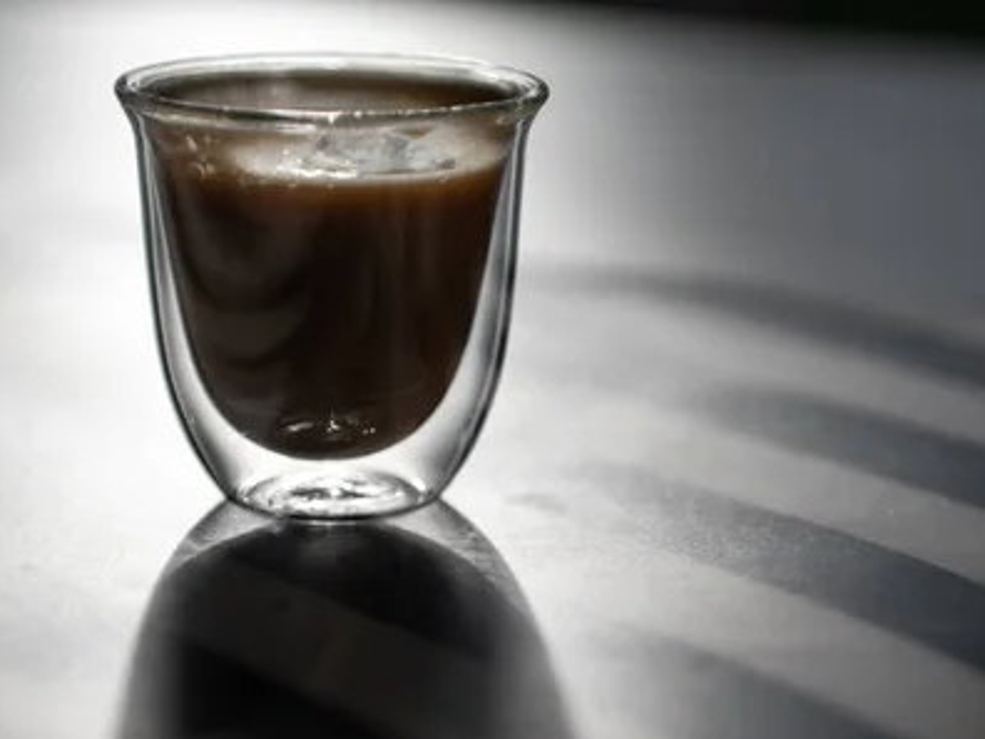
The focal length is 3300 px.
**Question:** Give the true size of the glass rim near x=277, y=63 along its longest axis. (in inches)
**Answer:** 3.2in.

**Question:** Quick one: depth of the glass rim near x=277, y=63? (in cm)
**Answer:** 64.1cm.

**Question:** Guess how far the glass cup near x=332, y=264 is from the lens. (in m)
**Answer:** 0.593m.

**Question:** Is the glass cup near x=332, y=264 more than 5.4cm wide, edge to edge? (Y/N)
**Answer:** Y.

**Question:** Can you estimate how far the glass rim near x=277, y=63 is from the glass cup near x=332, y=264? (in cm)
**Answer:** 6.5cm.

